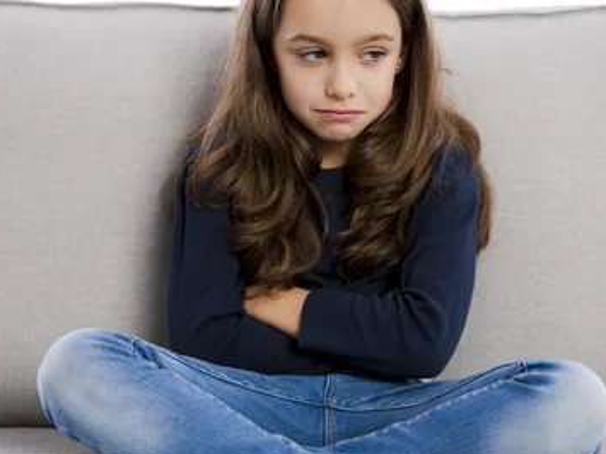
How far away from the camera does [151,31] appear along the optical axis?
190cm

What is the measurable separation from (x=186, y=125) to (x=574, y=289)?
22.1 inches

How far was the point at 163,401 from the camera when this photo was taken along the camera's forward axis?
1462 mm

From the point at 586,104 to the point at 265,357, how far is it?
1.80 ft

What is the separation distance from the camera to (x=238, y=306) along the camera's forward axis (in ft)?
5.76

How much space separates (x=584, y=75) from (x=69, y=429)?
84 centimetres

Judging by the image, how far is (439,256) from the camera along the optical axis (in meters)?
1.71

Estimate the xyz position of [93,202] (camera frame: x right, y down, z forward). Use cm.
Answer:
(-27, -3, 182)

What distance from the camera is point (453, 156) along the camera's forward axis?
5.87ft

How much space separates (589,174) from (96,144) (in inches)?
25.7

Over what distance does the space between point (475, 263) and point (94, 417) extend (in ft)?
1.81

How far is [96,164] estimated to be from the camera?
71.9 inches

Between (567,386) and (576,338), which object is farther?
(576,338)

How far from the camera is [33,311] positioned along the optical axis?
1.79 m

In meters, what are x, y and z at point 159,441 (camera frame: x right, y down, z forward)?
(-0.15, 0.22, 1.44)

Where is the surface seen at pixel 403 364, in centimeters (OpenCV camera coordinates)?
(12, 17, 169)

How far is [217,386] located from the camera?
5.33 feet

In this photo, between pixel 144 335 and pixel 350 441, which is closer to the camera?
pixel 350 441

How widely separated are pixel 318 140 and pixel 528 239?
0.31 m

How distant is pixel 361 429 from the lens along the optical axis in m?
1.63

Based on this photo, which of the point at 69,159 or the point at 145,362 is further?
the point at 69,159
